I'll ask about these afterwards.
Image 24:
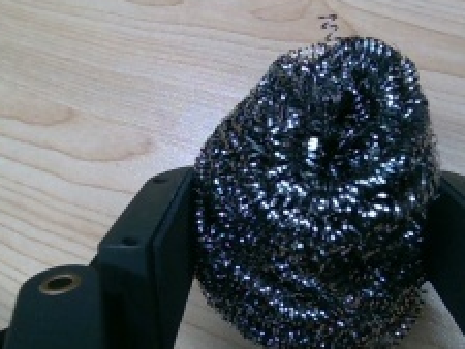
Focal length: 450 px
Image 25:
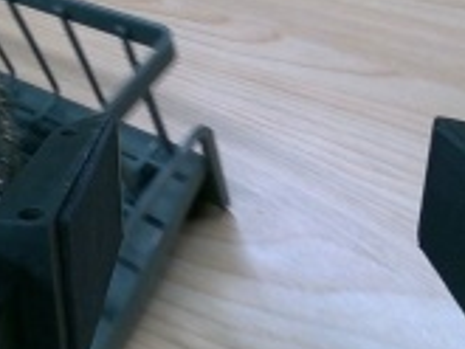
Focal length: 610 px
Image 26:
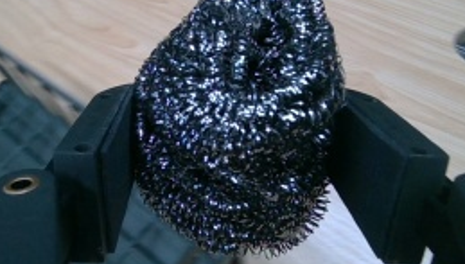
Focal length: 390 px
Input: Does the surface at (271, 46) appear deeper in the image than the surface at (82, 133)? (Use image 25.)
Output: Yes
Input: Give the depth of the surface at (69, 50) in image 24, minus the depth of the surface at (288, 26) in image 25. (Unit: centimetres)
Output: -14.7 cm
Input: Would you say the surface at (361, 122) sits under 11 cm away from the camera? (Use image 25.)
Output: No
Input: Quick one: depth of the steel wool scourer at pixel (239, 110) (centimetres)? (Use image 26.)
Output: 8.2 cm
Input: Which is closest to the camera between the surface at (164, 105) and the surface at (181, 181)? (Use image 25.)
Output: The surface at (181, 181)
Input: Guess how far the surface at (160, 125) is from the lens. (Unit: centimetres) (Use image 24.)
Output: 14.9 cm
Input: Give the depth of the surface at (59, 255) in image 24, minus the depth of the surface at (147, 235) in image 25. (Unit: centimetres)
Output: -8.5 cm
